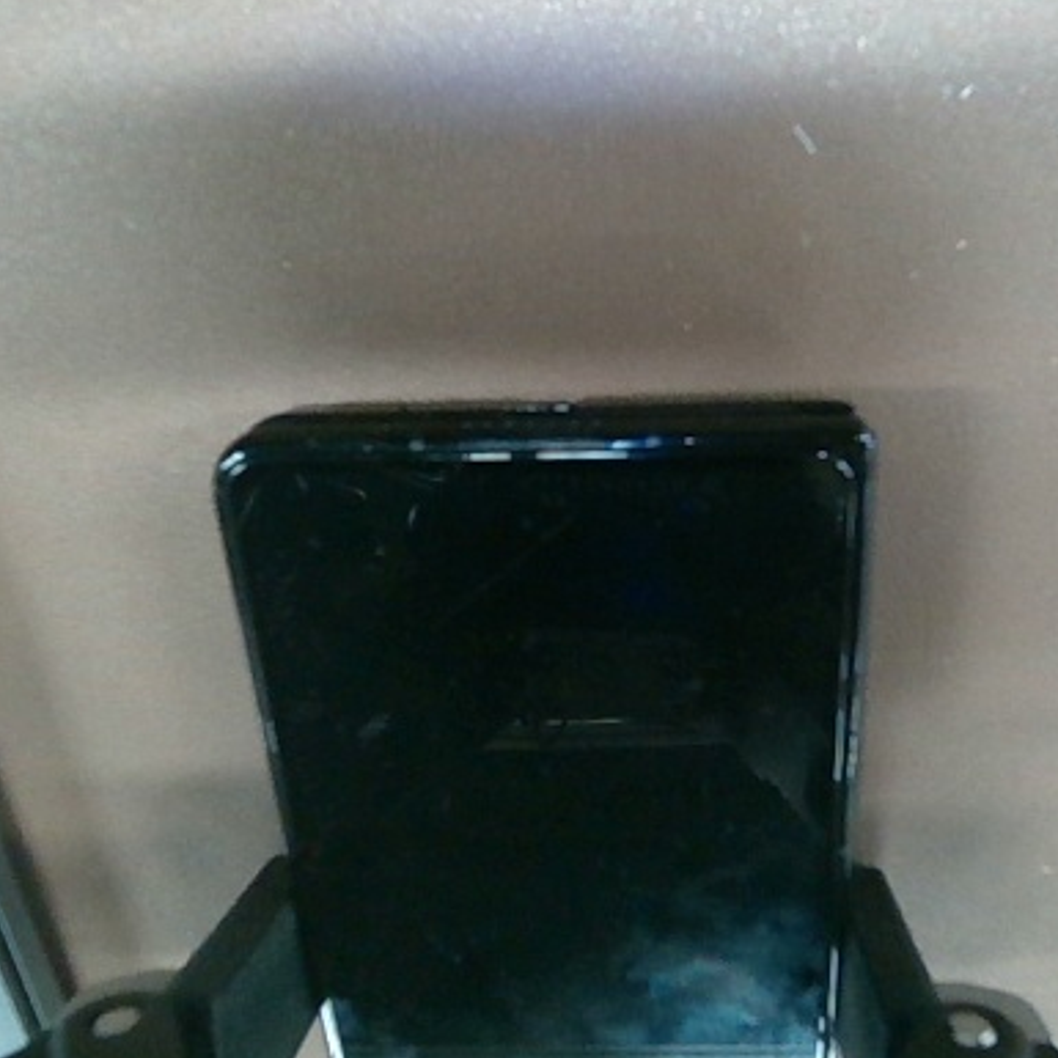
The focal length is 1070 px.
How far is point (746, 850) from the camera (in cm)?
12.7
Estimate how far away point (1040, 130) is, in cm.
11.0
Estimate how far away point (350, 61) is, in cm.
10.9
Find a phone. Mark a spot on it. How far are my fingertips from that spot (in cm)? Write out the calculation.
Where the fingertips would meet: pixel (585, 905), depth ≈ 16.4 cm
Phone: pixel (553, 636), depth ≈ 11.6 cm
Ahead = object depth - fingertip depth = 11.6 - 16.4 = -4.8 cm
Right of the fingertips ≈ 0.0 cm
Down from the fingertips ≈ -4.7 cm
Straight-line distance = √(ahead² + right² + down²) = √((-4.8)² + 0.0² + (-4.7)²) = 6.7 cm
